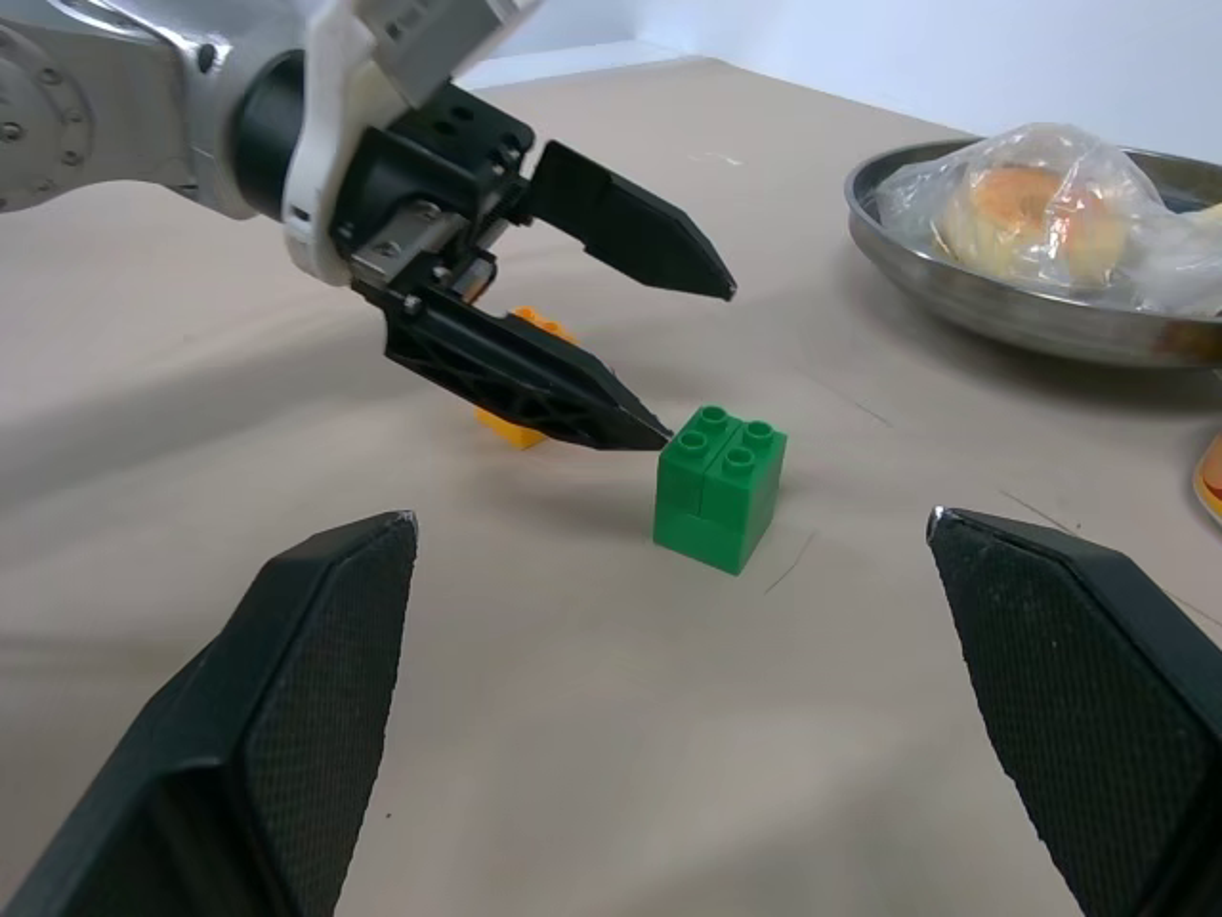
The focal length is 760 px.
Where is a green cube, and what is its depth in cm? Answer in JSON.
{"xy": [718, 469], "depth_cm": 21.9}
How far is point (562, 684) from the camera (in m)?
0.20
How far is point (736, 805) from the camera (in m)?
0.17
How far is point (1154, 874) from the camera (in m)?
0.06
